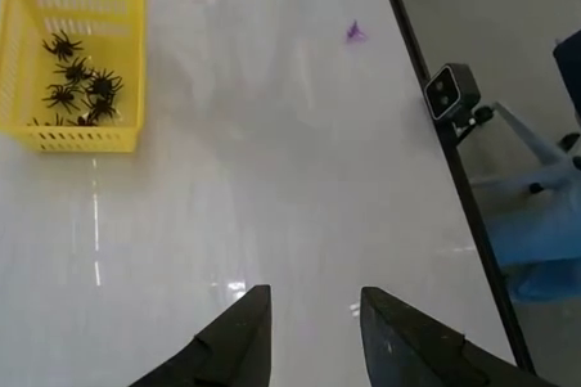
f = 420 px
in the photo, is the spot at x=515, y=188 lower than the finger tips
No.
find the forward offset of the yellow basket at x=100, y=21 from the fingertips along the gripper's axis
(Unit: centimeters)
33.4 centimeters.
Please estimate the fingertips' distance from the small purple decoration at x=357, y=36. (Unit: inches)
17.5 inches.
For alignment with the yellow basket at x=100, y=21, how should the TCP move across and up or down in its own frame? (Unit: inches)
Left: 7.1 inches, up: 4.3 inches.
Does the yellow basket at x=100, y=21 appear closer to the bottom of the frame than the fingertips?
No.
